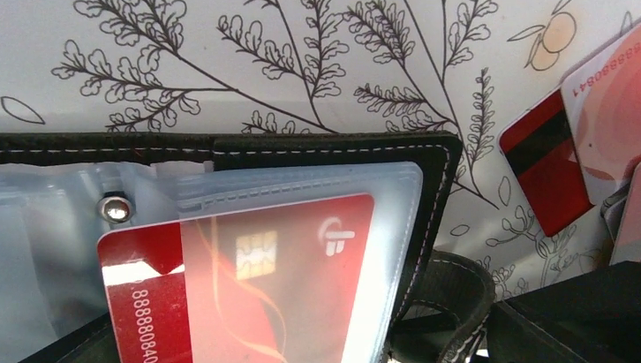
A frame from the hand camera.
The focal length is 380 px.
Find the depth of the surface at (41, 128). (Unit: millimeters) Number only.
69
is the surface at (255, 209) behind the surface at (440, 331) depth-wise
No
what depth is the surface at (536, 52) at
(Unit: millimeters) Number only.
91
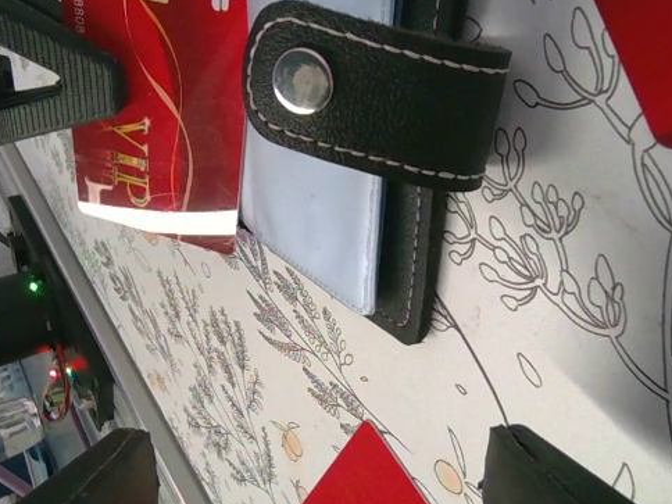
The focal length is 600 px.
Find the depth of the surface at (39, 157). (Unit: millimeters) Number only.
392
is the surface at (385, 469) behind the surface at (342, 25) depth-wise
Yes
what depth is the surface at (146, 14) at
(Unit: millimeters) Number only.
148
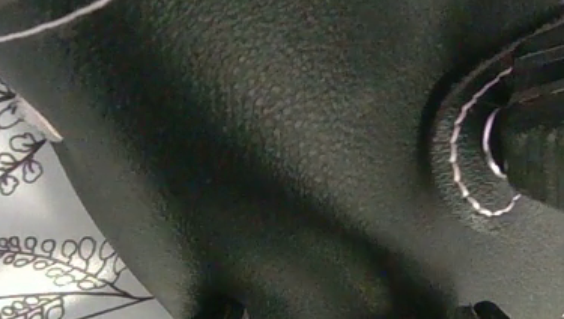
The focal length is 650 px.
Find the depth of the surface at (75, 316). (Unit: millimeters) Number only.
93
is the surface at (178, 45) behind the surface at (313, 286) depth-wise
No
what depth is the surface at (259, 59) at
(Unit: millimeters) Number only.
71
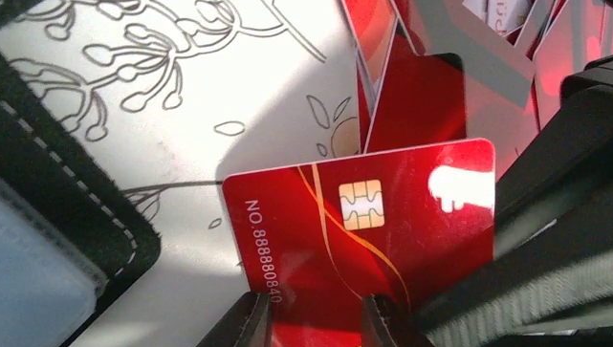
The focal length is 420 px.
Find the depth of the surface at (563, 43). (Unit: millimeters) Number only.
178
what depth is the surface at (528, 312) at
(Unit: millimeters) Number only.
82
